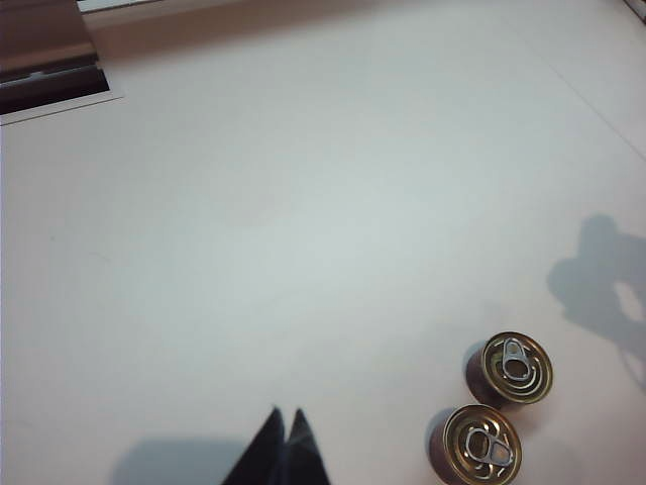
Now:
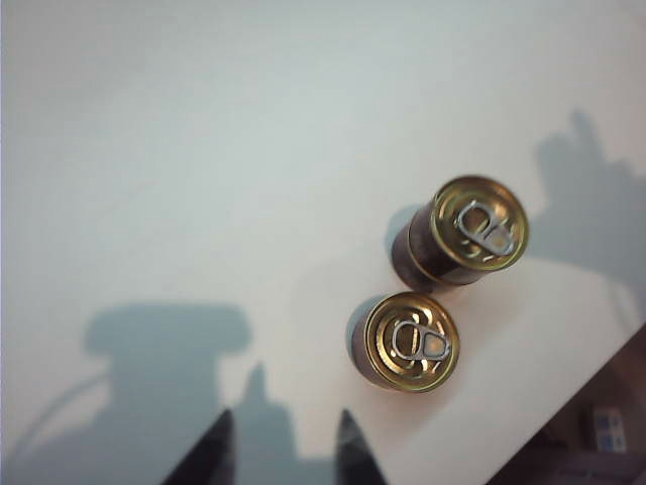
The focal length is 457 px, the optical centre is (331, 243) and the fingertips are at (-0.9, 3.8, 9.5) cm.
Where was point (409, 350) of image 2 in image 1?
[479, 453]
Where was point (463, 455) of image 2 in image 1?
out of view
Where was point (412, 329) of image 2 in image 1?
[482, 436]
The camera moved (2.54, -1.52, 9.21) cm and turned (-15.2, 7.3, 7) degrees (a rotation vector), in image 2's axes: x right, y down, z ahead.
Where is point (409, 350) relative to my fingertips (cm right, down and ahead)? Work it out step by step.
Same point in image 1: (479, 453)
Lens distortion: small
Without the rotation = (479, 453) rotated by (15.2, -7.3, -7) degrees = (423, 301)
Shift in y = 301 - 350 = -49 px
Pixels from centre = 301 - 243 = 58 px
Depth = (focal length · move down - pixels from centre · move ahead) / shift = (457 · (-1.52) - 58 · 9.21) / (-49) = (-694.64 - 534.18) / (-49) = -1228.82 / (-49) = 25.1 cm
Right of the camera = (x - centre x) · depth / focal length = (409 - 331) · 25.1 / 457 = 4.3 cm
Down from the camera = (y - centre y) · depth / focal length = (350 - 243) · 25.1 / 457 = 5.9 cm
From the fingertips = (right, down, depth) - fingertips = (4.3, 5.9, 25.1) - (-0.9, 3.8, 9.5) = (5.2, 2.1, 15.6) cm
Between the fingers? no
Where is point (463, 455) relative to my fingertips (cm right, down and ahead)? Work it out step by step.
Same point in image 1: out of view, so can't triangulate
Depth by eye ≈ 27.3 cm
Right of the camera ≈ 7.8 cm
Down from the camera ≈ 12.5 cm
From the fingertips = (right, down, depth) - fingertips = (7.8, 12.5, 27.3) - (-0.9, 3.8, 9.5) = (8.7, 8.7, 17.8) cm
Between the fingers? no
